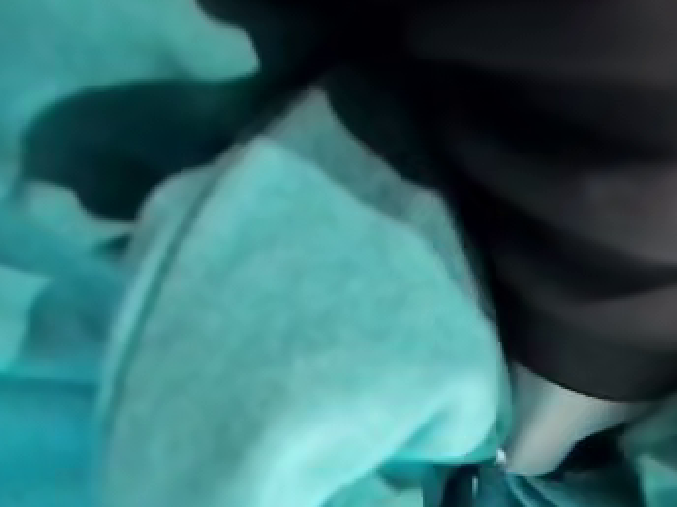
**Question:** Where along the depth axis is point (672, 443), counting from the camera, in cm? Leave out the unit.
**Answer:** 8.0

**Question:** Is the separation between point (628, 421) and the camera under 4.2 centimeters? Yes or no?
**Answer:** No.

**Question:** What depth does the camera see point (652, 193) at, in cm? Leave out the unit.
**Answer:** 6.8

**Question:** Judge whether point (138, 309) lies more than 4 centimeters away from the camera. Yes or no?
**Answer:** Yes.

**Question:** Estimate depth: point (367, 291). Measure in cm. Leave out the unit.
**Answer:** 8.3

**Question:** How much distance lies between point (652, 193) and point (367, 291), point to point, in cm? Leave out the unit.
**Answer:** 3.5

